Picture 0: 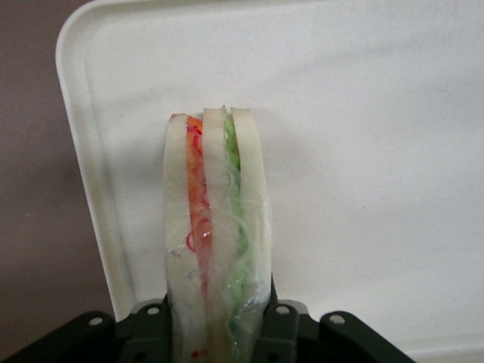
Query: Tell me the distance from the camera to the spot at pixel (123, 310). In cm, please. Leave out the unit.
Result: 21.9
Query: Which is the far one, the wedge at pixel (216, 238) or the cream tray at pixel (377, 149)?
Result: cream tray
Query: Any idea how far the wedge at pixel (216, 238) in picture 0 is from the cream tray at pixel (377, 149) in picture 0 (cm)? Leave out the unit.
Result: 12.9
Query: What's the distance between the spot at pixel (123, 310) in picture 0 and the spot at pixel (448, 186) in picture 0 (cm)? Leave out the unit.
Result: 23.9
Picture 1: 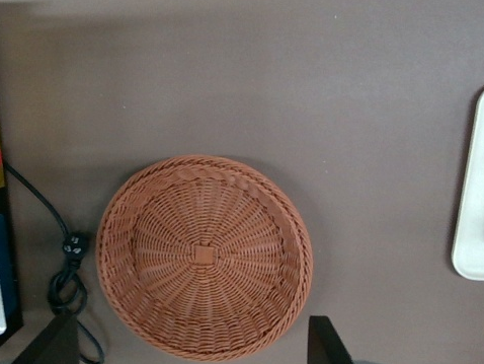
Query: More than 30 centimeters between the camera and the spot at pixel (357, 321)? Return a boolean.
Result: true
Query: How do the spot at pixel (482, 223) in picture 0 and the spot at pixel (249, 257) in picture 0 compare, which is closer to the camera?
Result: spot at pixel (249, 257) in picture 0
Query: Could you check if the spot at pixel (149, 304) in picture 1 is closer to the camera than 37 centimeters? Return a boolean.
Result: false
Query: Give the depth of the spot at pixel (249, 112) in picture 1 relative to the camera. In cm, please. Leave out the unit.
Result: 53.4
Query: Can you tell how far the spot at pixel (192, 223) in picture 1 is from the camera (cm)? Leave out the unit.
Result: 55.0
